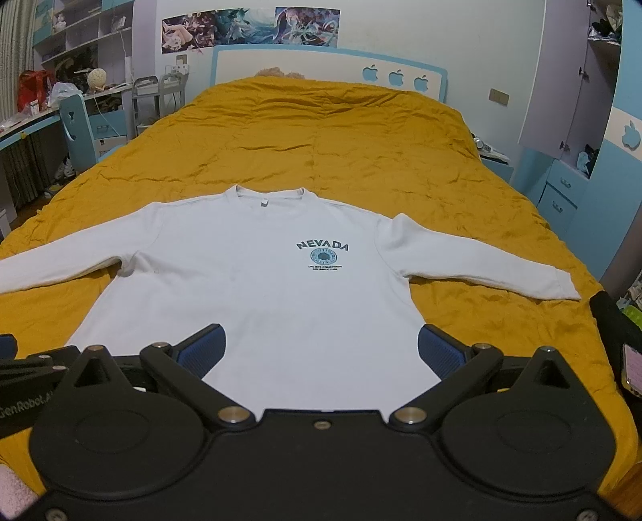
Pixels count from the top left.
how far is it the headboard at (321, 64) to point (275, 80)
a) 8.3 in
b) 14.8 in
b)
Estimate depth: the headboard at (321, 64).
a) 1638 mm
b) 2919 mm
a)
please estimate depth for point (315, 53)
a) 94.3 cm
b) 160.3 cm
b)
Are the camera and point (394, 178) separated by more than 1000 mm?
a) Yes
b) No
b)
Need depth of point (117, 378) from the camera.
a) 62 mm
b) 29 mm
a)
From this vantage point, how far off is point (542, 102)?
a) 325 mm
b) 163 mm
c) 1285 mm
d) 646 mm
c)
